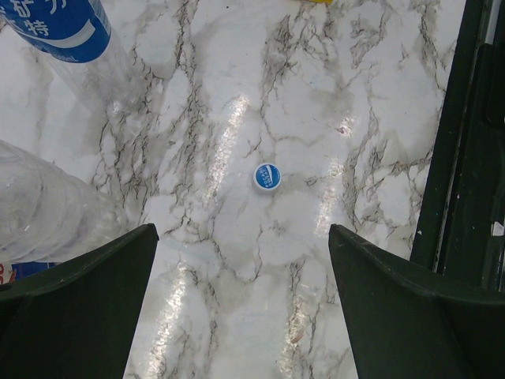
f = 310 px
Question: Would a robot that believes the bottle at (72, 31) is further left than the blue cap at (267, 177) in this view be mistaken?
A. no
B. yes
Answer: A.

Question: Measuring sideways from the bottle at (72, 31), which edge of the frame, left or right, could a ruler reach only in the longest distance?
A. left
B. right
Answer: B.

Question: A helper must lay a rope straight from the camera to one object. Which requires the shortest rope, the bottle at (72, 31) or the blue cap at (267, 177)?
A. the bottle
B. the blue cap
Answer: A.

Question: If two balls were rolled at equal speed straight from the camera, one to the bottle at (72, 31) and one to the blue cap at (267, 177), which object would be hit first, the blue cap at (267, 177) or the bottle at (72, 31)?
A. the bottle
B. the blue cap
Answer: A.

